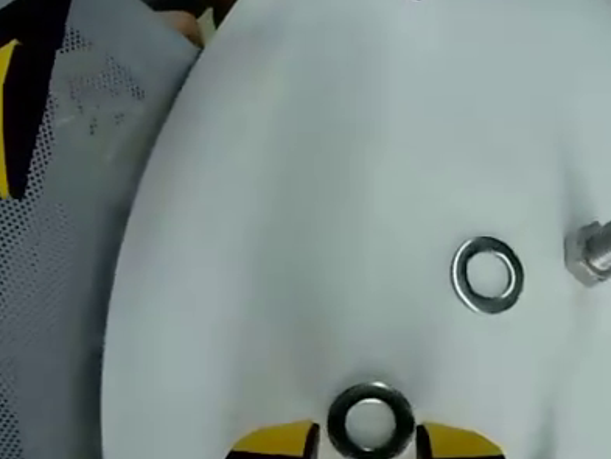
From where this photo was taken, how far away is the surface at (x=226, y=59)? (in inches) 8.3
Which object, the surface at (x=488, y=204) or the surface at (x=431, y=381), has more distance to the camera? surface at (x=488, y=204)
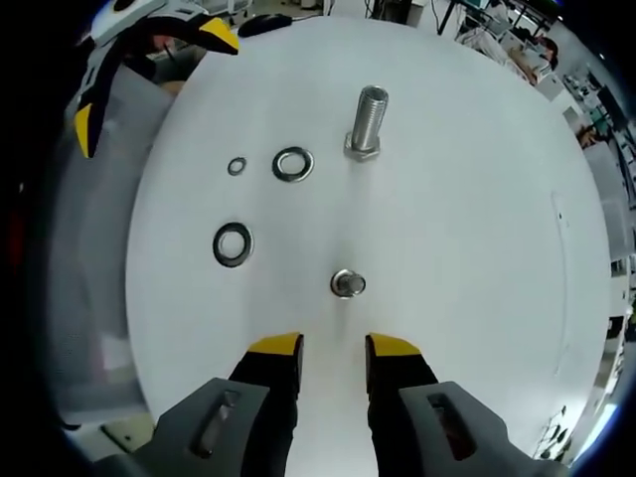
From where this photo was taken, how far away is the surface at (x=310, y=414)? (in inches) 5.1
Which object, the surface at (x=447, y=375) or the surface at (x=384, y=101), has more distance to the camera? surface at (x=447, y=375)
